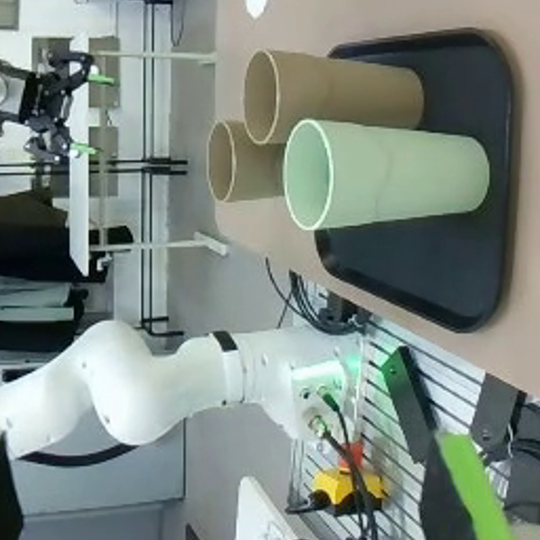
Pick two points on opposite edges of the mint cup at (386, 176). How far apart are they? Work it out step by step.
Physical span ≈ 7.2 cm
Edge pixels: (386, 129), (386, 220)
Apparent span = 220 - 129 = 91 px
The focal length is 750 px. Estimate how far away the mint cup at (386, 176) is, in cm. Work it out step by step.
Depth = focal length * physical span / apparent span = 750 * 7.2 / 91 = 59.3 cm
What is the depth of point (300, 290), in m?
1.199
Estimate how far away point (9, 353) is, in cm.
422.1
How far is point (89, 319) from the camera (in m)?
4.450
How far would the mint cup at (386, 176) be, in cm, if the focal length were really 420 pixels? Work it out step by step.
Depth = focal length * physical span / apparent span = 420 * 7.2 / 91 = 33.2 cm
